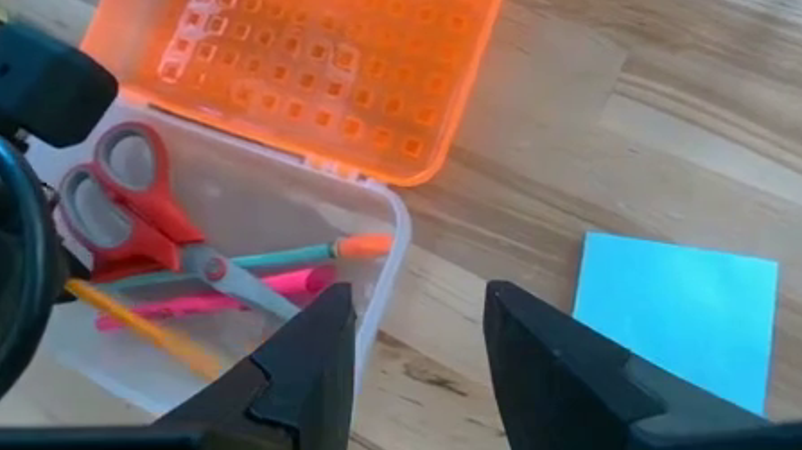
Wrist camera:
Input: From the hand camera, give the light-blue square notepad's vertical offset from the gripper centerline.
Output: 7.3 centimetres down.
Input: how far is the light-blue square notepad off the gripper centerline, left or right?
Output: 11.9 centimetres right.
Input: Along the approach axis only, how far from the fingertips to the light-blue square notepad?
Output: 11.8 centimetres.
